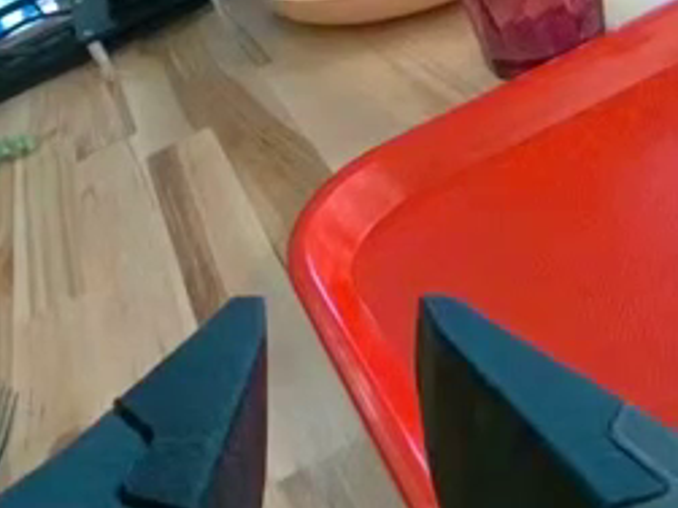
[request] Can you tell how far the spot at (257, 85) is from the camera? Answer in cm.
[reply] 55.7 cm, roughly.
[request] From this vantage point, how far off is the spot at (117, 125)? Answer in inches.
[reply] Looks like 23.0 in.
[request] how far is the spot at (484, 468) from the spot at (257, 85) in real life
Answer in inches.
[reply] approx 19.4 in
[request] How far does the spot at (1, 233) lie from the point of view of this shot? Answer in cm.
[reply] Roughly 51.8 cm from the viewpoint.
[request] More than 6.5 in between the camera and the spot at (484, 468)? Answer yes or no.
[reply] No
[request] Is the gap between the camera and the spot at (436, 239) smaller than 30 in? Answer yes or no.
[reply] Yes
